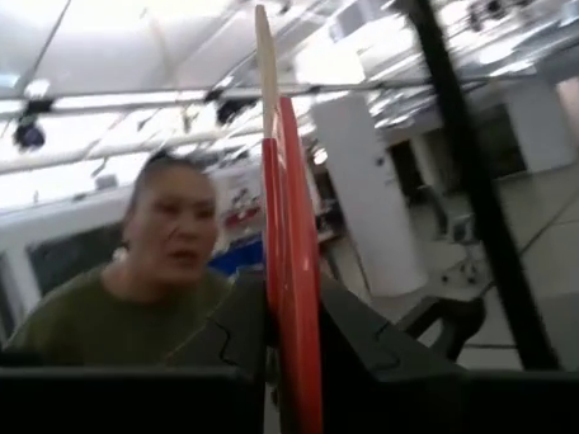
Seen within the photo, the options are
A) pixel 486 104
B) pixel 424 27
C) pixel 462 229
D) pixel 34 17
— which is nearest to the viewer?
pixel 424 27

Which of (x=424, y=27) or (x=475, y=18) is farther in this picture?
(x=475, y=18)

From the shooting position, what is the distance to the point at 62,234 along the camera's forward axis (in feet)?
13.677

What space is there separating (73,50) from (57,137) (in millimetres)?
1250

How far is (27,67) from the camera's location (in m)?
2.946

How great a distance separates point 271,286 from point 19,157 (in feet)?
15.339

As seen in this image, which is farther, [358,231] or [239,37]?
[358,231]

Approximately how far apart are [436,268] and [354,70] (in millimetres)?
2697

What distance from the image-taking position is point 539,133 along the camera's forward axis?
5.774 meters

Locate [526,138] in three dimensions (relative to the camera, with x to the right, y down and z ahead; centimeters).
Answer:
(313.7, -104.3, 579.4)

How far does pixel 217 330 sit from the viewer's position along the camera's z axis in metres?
0.070

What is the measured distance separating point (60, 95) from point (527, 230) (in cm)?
514.8

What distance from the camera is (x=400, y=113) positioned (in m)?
5.936

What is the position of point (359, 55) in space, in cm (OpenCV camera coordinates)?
(87.8, -206.1, 533.3)

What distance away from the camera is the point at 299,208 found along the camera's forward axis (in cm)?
7.9

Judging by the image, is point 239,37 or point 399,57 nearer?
point 239,37

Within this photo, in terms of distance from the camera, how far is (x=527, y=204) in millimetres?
5473

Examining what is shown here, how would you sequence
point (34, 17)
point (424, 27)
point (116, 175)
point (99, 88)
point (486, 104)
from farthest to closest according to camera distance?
point (486, 104)
point (116, 175)
point (99, 88)
point (34, 17)
point (424, 27)

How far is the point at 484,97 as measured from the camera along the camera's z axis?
590.0 cm

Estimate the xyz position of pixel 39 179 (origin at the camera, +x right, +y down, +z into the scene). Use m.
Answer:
(-2.638, -0.395, 4.090)

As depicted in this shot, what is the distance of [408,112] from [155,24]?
3.844m

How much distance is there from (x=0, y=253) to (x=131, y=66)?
2274 mm

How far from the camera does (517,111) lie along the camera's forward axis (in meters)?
5.810
